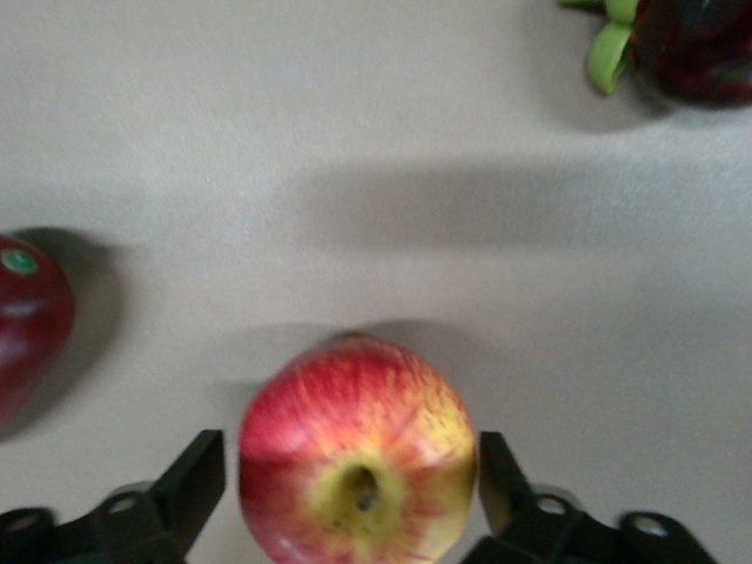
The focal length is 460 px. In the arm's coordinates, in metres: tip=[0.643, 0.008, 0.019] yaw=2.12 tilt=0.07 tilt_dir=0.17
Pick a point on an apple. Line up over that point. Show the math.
Apple: pixel (358, 461)
Going straight down, the gripper lands at: (351, 459)
Error right in the picture ≈ 0.006 m
Error up in the picture ≈ 0.023 m
Picture right, in the arm's axes = (cos(yaw), sin(yaw)) = (cos(2.12), sin(2.12)) = (-0.522, 0.853)
Picture up, in the arm's axes = (-sin(yaw), cos(yaw)) = (-0.853, -0.522)
Move = error right * picture right + error up * picture up = 0.006 * (-0.522, 0.853) + 0.023 * (-0.853, -0.522) = (-0.023, -0.007) m
Target = tip + move = (0.643, 0.008) + (-0.023, -0.007) = (0.620, 0.001) m
Length of the move = sqrt((-0.023)^2 + (-0.007)^2) = 0.024 m
Lined up already (within 0.02 m)? 0.024 >= 0.02, so no
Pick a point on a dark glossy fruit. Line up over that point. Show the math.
Dark glossy fruit: pixel (38, 308)
Going straight down, the gripper lands at: (351, 459)
Error right in the picture ≈ -0.095 m
Error up in the picture ≈ 0.061 m
Picture right, in the arm's axes = (cos(yaw), sin(yaw)) = (cos(2.12), sin(2.12)) = (-0.522, 0.853)
Picture up, in the arm's axes = (-sin(yaw), cos(yaw)) = (-0.853, -0.522)
Move = error right * picture right + error up * picture up = -0.095 * (-0.522, 0.853) + 0.061 * (-0.853, -0.522) = (-0.002, -0.113) m
Target = tip + move = (0.643, 0.008) + (-0.002, -0.113) = (0.641, -0.105) m
Length of the move = sqrt((-0.002)^2 + (-0.113)^2) = 0.113 m
Lined up already (within 0.02 m)? 0.113 >= 0.02, so no
